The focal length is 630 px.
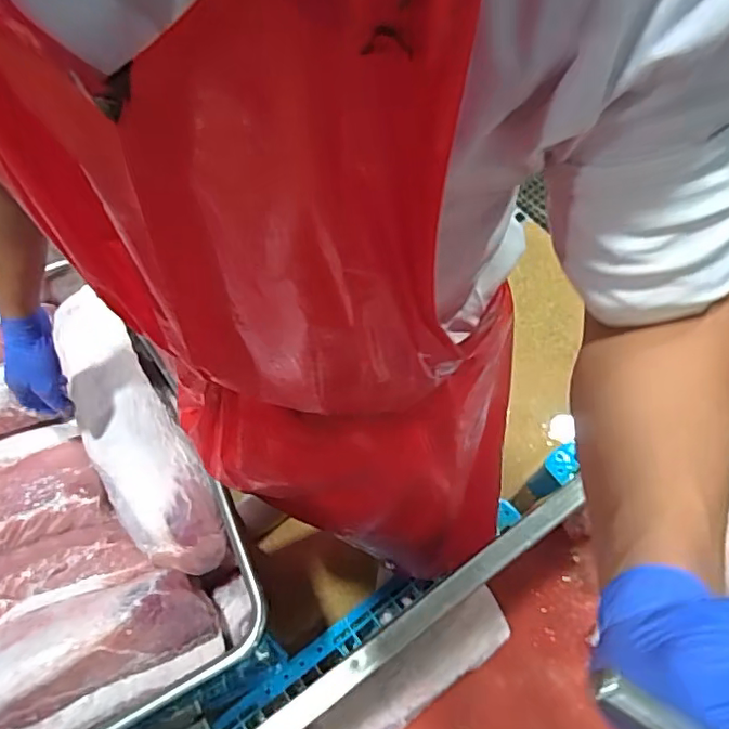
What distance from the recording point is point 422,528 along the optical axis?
29.76 inches

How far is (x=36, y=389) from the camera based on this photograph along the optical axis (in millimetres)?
672

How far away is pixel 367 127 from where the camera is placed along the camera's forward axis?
8.72 inches

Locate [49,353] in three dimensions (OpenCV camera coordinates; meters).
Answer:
(-0.342, -0.011, 0.662)

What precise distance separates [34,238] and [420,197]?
1.589ft

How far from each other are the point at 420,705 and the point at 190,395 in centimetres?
74.2

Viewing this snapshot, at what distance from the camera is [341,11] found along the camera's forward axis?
194 millimetres

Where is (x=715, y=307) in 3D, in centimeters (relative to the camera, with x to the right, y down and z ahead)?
(18.2, -2.9, 34.0)

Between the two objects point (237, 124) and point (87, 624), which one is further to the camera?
point (87, 624)

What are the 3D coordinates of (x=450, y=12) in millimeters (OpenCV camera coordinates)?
(24, -102, 192)

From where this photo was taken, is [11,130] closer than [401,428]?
Yes

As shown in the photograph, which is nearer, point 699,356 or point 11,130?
point 11,130

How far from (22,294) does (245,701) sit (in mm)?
843

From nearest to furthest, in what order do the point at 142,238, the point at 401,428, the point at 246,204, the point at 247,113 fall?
1. the point at 247,113
2. the point at 246,204
3. the point at 142,238
4. the point at 401,428

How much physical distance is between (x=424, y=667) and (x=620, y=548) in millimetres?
960

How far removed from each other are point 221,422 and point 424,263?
0.326m

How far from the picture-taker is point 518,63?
23.7 centimetres

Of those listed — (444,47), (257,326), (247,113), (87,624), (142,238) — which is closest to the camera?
(444,47)

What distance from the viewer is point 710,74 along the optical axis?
0.233 meters

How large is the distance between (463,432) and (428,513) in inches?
6.02

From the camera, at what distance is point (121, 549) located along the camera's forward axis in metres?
0.777

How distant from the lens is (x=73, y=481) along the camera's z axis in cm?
81.8

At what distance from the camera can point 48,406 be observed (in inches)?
27.40
